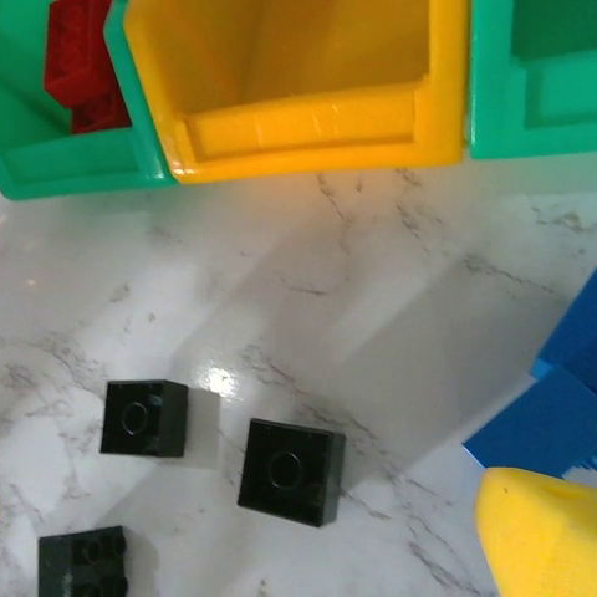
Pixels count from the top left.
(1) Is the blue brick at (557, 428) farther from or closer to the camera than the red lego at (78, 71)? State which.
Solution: Closer.
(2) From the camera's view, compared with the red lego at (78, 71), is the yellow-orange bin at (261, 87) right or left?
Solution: Right.
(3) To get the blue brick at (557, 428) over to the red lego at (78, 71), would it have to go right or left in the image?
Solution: Left.
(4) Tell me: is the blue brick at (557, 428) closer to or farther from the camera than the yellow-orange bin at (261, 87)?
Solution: Closer.
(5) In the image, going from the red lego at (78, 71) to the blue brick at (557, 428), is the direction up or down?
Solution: Down.
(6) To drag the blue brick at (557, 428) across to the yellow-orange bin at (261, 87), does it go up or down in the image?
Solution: Up.
